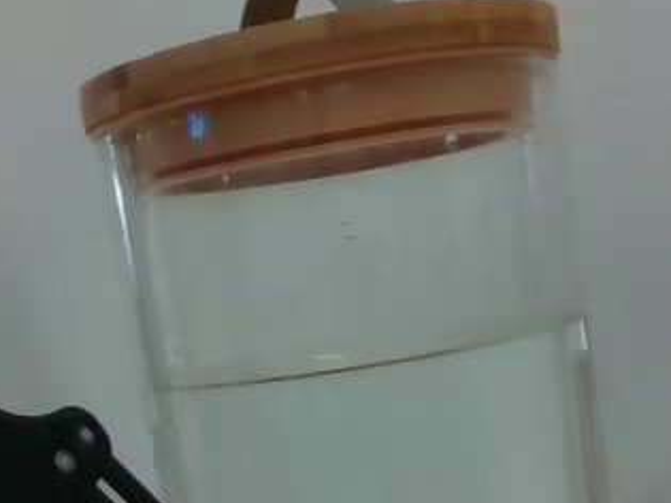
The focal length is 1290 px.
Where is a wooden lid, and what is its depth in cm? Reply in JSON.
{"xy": [329, 45], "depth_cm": 34.8}
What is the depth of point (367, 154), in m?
0.36
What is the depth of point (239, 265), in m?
0.38
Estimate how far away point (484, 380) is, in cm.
37.8
